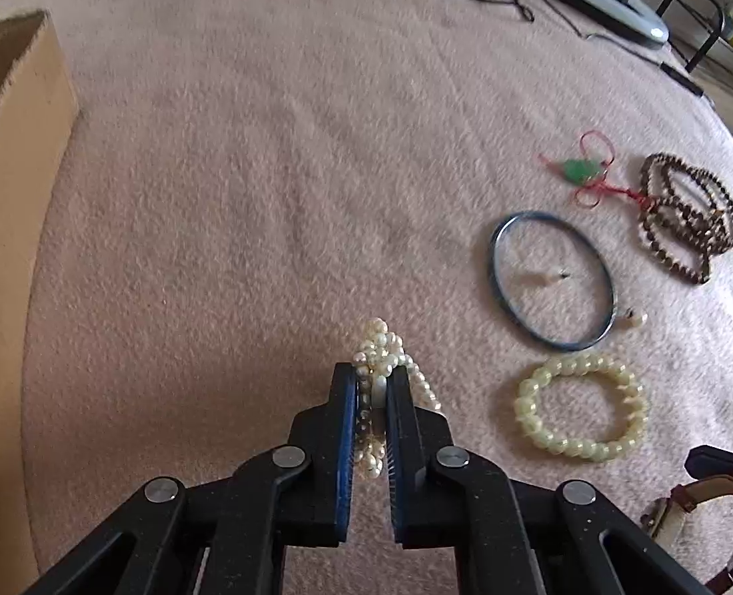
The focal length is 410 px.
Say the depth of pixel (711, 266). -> Roughly 0.20 m.
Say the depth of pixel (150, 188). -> Roughly 0.15 m.
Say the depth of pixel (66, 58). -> Roughly 0.17 m.
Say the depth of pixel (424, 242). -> Roughly 0.17 m.
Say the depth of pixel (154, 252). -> Roughly 0.14 m.
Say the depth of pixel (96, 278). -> Roughly 0.13 m.
